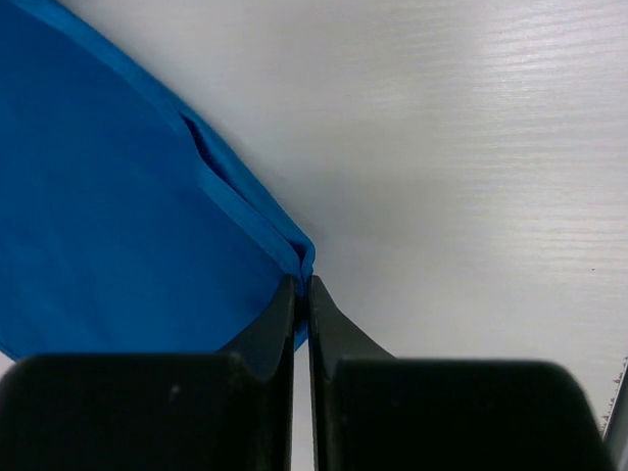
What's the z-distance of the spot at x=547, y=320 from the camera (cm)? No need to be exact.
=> It's about 17 centimetres away.
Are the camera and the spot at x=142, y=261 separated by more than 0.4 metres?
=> no
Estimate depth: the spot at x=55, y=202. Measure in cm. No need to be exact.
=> It's 22 centimetres away.
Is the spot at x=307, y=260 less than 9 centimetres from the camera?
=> no
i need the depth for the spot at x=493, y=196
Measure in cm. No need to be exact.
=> Around 16 centimetres.
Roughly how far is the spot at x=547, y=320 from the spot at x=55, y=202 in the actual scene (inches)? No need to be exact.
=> Roughly 10 inches in a straight line.
